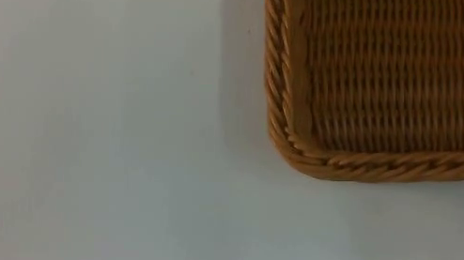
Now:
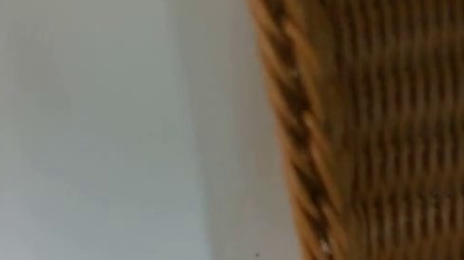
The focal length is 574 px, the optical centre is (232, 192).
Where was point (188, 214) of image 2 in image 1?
[214, 5]
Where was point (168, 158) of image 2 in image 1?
out of view
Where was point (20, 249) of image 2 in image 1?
[120, 4]
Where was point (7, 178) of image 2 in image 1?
out of view
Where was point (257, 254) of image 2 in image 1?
[251, 32]
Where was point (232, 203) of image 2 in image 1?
[240, 4]
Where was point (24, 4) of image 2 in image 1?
out of view
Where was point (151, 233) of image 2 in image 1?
[192, 10]
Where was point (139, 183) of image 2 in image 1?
out of view
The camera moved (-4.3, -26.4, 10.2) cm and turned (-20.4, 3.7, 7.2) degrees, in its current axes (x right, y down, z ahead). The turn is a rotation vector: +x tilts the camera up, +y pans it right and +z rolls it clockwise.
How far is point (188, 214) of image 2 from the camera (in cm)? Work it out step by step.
Same point in image 1: (214, 5)
Lens distortion: small
Corrected for the turn = (214, 5) rotated by (20.4, -3.7, -7.2) degrees = (125, -258)
Shift in y = -258 - 214 = -472 px
Pixels from centre = -258 - 192 = -450 px
Depth = (focal length · move down - pixels from centre · move ahead) / shift = (574 · (-26.4) - (-450) · 10.2) / (-472) = (-15153.6 - (-4590)) / (-472) = -10563.6 / (-472) = 22.4 cm
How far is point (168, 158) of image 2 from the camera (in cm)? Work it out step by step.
Same point in image 1: out of view, so can't triangulate
Depth by eye ≈ 22.5 cm
